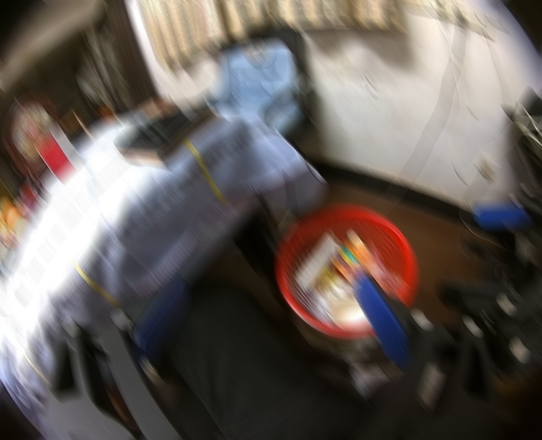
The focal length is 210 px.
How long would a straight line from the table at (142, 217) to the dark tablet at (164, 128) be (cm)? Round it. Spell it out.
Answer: ten centimetres
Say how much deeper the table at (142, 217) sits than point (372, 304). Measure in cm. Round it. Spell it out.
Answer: seven centimetres
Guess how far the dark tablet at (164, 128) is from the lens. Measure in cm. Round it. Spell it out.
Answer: nineteen centimetres
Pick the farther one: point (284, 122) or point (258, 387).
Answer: point (284, 122)
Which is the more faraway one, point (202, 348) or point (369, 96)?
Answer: point (369, 96)
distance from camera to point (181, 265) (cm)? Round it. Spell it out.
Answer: twenty-one centimetres
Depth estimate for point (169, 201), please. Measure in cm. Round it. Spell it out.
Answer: seventeen centimetres
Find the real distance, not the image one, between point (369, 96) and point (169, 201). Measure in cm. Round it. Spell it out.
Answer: eighty-eight centimetres
